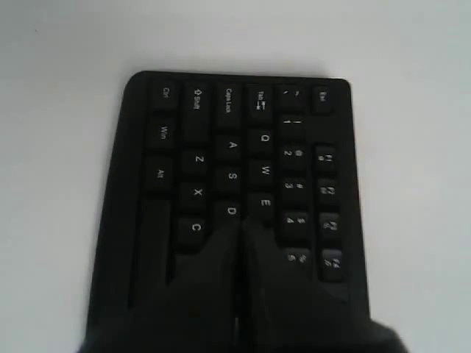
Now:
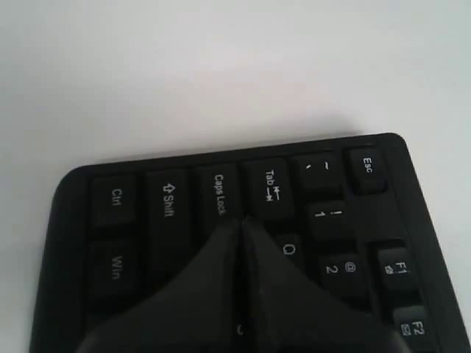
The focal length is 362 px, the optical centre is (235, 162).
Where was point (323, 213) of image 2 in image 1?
[289, 121]
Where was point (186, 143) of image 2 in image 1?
[210, 67]
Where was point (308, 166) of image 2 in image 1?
[285, 92]
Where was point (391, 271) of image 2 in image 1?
[322, 159]
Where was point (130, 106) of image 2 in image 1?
[176, 35]
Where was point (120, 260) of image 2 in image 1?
[166, 129]
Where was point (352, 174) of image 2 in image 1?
[312, 101]
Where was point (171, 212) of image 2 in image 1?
[198, 107]
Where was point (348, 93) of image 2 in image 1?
[324, 49]
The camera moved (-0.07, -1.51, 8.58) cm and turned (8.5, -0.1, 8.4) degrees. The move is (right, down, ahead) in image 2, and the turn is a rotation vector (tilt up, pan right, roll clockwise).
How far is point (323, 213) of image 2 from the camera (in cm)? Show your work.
Same point in image 1: (289, 121)
Lens distortion: small
Corrected for the turn = (289, 121) rotated by (-8.5, 0.1, -8.4) degrees = (287, 167)
Parallax in y = 167 - 213 = -46 px
Pixels from centre = 167 - 162 = 5 px
Depth = (focal length * move down - pixels from centre * move ahead) / parallax = (362 * (-1.51) - 5 * 8.58) / (-46) = (-546.62 - 42.9) / (-46) = -589.52 / (-46) = 12.8 cm
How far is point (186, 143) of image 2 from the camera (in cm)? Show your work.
Same point in image 1: (210, 67)
Lens distortion: small
Corrected for the turn = (210, 67) rotated by (-8.5, 0.1, -8.4) degrees = (202, 127)
Parallax in x = 202 - 186 = 16 px
Pixels from centre = 202 - 235 = -33 px
Depth = (focal length * move right - pixels from centre * move ahead) / parallax = (362 * (-0.07) - (-33) * 8.58) / 16 = (-25.34 - (-283.14)) / 16 = 257.8 / 16 = 16.1 cm
